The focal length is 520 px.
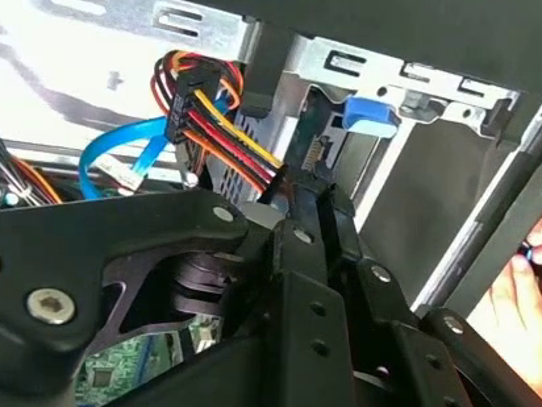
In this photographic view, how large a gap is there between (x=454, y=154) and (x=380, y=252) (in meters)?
0.08

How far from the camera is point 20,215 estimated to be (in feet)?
0.28

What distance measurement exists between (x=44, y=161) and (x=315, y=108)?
205 mm

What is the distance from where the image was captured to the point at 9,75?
0.29m

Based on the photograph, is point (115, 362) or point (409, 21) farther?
point (115, 362)

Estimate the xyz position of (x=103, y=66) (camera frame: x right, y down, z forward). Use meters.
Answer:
(-0.095, -0.077, 0.299)

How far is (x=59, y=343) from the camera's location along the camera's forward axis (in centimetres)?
6.7

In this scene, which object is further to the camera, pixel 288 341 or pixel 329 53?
pixel 329 53

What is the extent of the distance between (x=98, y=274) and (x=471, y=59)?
122mm

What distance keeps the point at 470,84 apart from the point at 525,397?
0.319 ft

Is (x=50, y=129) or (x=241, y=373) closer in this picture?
(x=241, y=373)

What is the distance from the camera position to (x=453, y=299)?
218 millimetres

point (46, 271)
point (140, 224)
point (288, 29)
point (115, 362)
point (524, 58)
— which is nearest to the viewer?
point (46, 271)

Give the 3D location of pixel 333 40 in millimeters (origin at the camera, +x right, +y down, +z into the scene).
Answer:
(16, -42, 138)

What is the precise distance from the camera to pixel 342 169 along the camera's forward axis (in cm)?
18.9

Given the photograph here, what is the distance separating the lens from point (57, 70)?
0.960 ft

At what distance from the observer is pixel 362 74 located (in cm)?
15.0

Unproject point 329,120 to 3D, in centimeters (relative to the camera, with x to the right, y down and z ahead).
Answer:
(1.9, -2.7, 17.5)

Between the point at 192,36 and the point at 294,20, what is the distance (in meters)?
0.03

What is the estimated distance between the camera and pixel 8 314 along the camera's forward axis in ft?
0.22

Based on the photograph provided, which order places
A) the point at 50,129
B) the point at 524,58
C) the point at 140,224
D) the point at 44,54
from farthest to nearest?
the point at 50,129 → the point at 44,54 → the point at 524,58 → the point at 140,224

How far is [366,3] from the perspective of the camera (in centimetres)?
13.4
